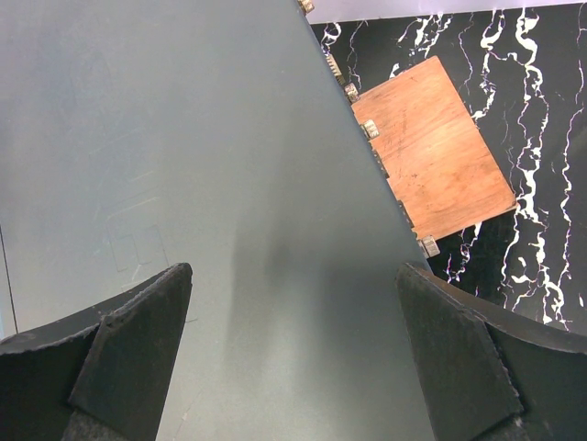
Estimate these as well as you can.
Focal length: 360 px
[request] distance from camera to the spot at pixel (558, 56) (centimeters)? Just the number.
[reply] 43.1
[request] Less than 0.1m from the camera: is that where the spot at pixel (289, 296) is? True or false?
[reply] False.
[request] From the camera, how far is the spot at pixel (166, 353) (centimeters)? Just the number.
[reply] 12.2
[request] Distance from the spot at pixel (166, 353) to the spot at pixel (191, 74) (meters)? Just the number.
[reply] 0.161
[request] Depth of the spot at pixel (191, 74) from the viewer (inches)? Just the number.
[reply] 8.3
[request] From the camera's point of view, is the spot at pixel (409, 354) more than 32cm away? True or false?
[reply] False.
